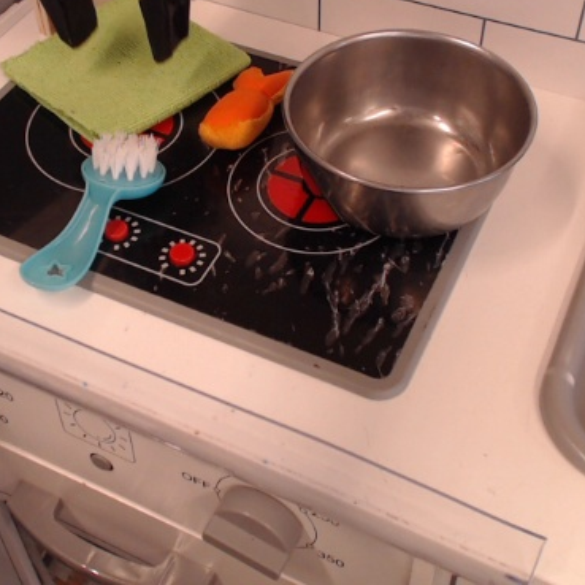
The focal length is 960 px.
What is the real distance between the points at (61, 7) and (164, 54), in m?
0.063
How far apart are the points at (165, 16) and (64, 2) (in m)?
0.067
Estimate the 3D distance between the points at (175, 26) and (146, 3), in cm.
2.9
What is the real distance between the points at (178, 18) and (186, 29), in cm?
0.8
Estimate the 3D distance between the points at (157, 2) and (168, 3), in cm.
0.5
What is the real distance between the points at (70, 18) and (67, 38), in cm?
1.1
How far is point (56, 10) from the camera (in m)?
0.510
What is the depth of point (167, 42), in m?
0.494
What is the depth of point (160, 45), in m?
0.497
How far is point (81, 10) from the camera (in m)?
0.529
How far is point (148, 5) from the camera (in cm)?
48.0
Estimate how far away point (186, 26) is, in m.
0.512
